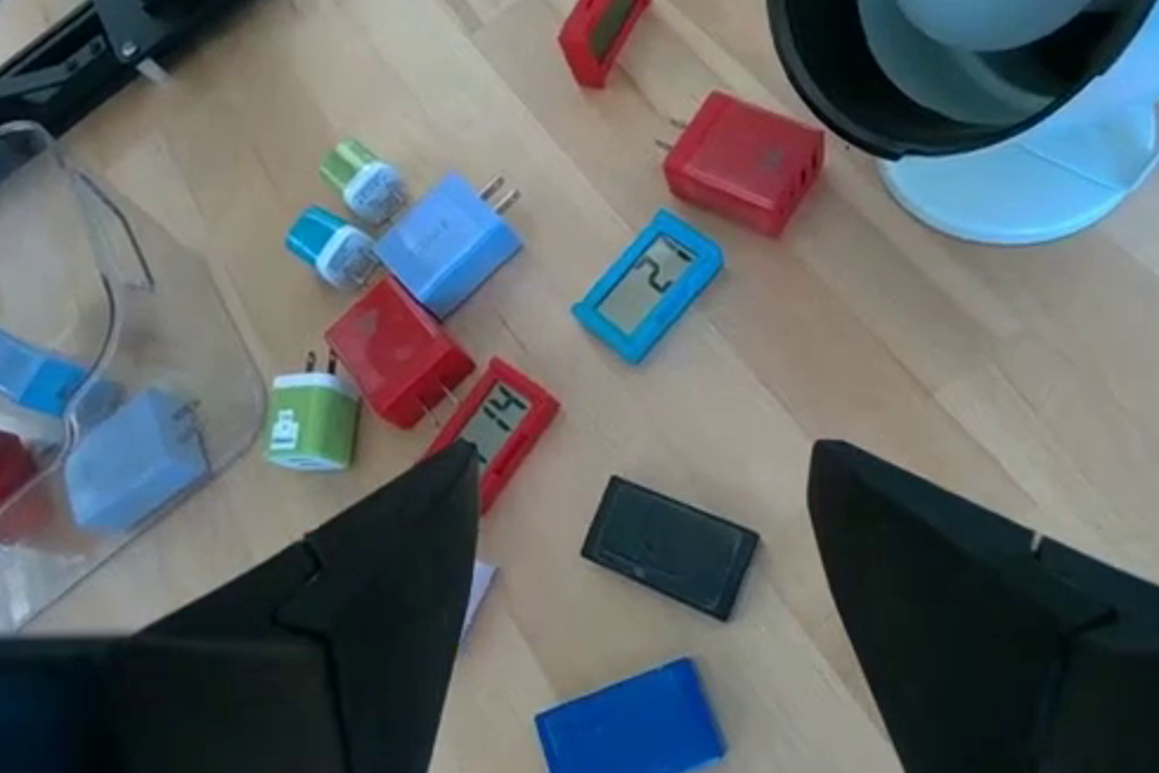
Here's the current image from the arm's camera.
Prompt: which is deeper the blue block located at [632, 719] or the teal-framed block located at [649, 287]
(A) the blue block
(B) the teal-framed block
Response: B

Prompt: which is deeper the black block located at [672, 549] or the green-capped adapter
(A) the black block
(B) the green-capped adapter
Response: B

Prompt: How far away does the red block located at [748, 161] sit from the point where this was shot?
(A) 0.174 m
(B) 0.048 m
(C) 0.331 m
(D) 0.091 m
Response: C

Prompt: How much is the width of the red block located at [748, 161]?
(A) 0.097 m
(B) 0.063 m
Response: B

Prompt: Wider than 0.07 m? I mean the black block located at [672, 549].
(A) Yes
(B) No
Response: B

Prompt: Could a parallel gripper set to 0.07 m close around the teal-framed block located at [649, 287]?
(A) Yes
(B) No
Response: A

Prompt: The green-capped adapter width?
(A) 0.041 m
(B) 0.022 m
Response: A

